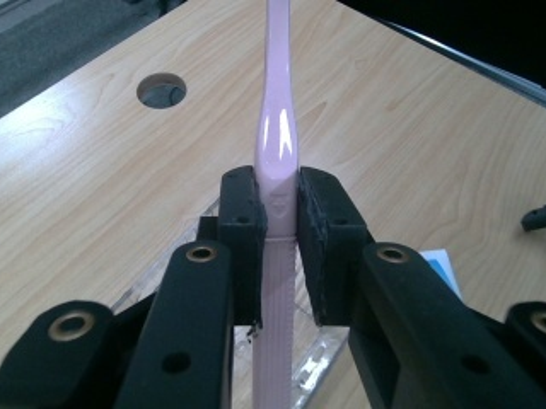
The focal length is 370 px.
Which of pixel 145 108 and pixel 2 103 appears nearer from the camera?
pixel 145 108

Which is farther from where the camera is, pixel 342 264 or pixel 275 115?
pixel 275 115

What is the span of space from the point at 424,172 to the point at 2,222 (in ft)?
1.186

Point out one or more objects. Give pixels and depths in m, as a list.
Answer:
- pink toothbrush [273,128]: 0.102 m

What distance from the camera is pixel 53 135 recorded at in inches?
12.85

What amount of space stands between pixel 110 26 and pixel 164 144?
1236 millimetres

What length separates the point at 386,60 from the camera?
412 millimetres

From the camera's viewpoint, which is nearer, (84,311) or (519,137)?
(84,311)

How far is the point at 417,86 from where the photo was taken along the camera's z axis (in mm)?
398

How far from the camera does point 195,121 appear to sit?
348mm

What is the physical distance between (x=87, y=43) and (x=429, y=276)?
1.478 m

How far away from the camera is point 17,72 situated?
1.160 m

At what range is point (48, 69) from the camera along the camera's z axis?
3.867 ft

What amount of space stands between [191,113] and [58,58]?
3.746 feet

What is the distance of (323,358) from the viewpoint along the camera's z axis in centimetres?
25.7

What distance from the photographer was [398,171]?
342 millimetres

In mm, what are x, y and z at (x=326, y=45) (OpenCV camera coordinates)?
(59, -178, 415)

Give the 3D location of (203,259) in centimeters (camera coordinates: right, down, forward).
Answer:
(-1.4, 1.1, 7.3)
